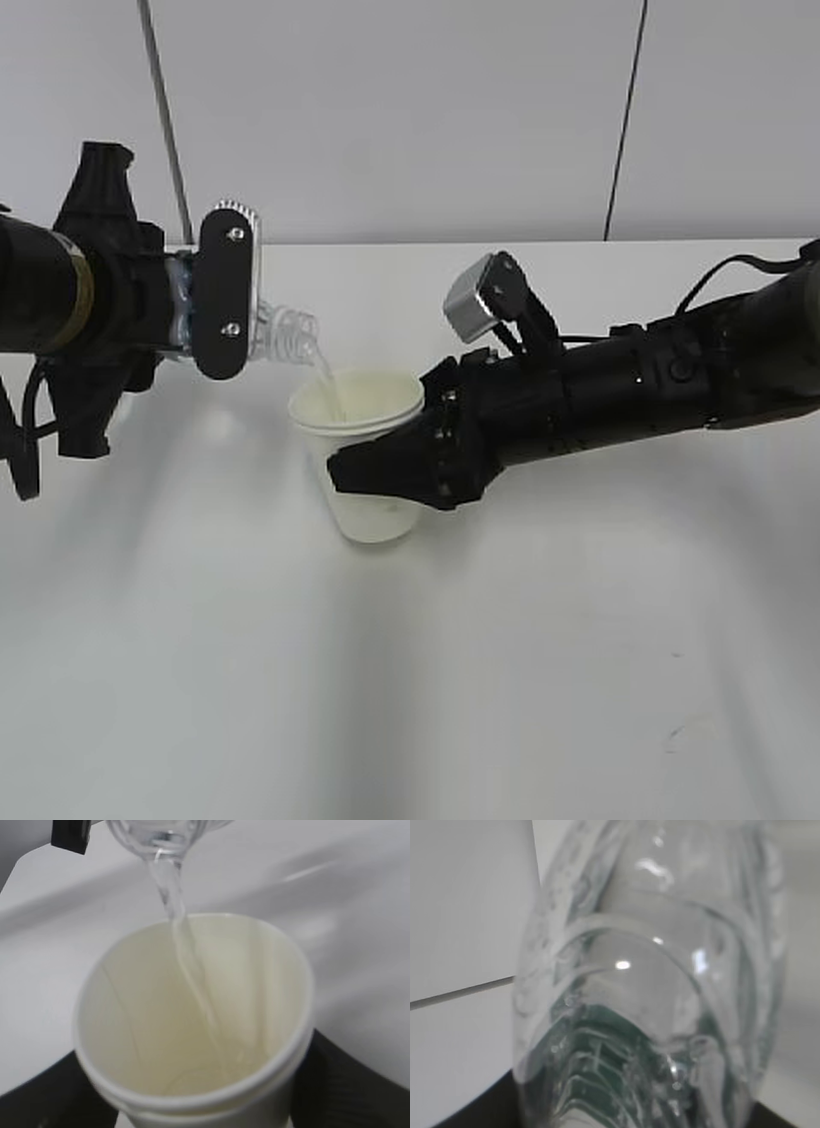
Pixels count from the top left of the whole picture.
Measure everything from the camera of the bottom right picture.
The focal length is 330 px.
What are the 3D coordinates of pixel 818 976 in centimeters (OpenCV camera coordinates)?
(10.8, 0.2, 18.1)

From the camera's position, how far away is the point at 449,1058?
0.356 meters

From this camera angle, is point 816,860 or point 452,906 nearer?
point 816,860

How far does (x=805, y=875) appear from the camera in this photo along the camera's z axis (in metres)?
0.173

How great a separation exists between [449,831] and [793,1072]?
350 millimetres

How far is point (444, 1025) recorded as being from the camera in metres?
0.345

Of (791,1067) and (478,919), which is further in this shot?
(478,919)

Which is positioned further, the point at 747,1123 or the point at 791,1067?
the point at 791,1067

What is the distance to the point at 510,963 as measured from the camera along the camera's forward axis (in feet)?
1.237

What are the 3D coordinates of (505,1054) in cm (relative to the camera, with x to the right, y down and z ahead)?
(-13.0, 9.6, 39.8)

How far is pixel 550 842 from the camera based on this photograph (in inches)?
13.89

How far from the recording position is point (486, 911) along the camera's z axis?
0.352 meters

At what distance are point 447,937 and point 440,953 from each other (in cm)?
1.8

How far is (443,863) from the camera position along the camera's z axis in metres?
0.319

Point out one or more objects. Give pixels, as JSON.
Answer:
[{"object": "bottle", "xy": [651, 990]}]

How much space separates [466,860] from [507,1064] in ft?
0.765

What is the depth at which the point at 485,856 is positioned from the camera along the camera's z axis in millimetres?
344

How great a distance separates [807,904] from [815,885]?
1.0cm
